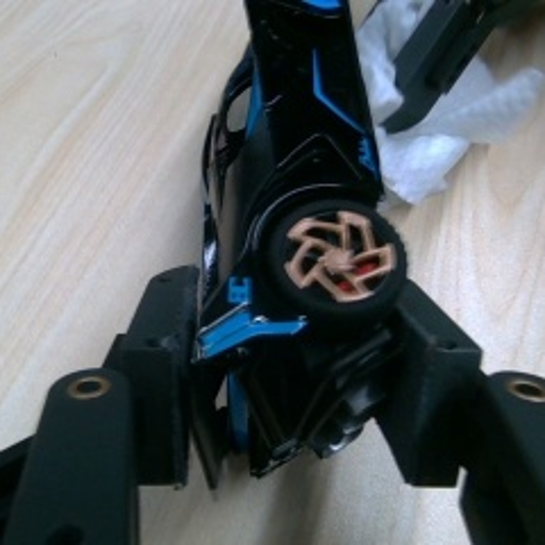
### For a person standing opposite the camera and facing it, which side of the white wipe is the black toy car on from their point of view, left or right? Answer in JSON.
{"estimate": "right"}

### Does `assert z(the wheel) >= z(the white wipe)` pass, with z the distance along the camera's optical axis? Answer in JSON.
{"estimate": "no"}

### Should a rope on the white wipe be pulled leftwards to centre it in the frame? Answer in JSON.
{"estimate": "yes"}

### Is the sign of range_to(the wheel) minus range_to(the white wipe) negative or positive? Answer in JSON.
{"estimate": "negative"}

